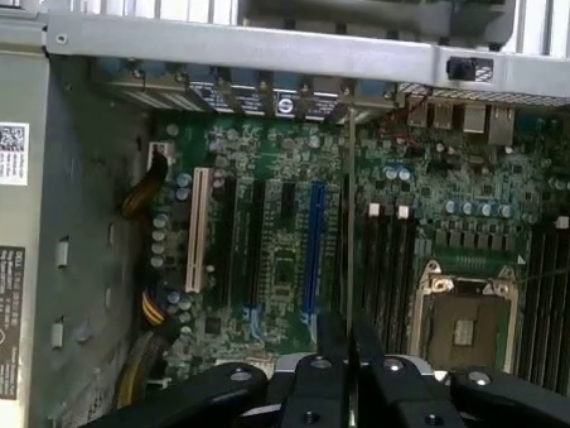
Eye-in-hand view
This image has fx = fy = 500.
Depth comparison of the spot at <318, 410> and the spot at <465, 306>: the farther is the spot at <465, 306>.
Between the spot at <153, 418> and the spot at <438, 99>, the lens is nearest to the spot at <153, 418>.
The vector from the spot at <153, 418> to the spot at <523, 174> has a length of 33.8 cm.
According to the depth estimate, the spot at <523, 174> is 35.5 cm from the camera.
